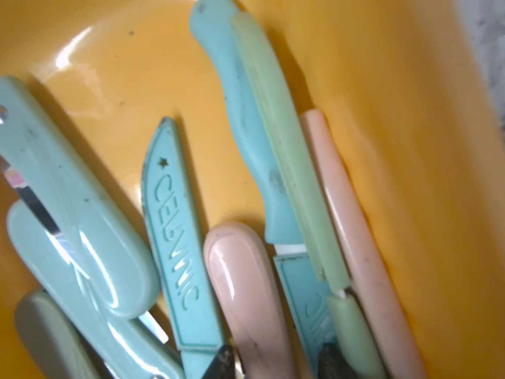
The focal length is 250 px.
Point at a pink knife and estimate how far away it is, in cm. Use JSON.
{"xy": [237, 263], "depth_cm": 8.8}
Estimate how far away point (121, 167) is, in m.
0.098
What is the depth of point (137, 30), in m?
0.093
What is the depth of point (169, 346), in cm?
10.3
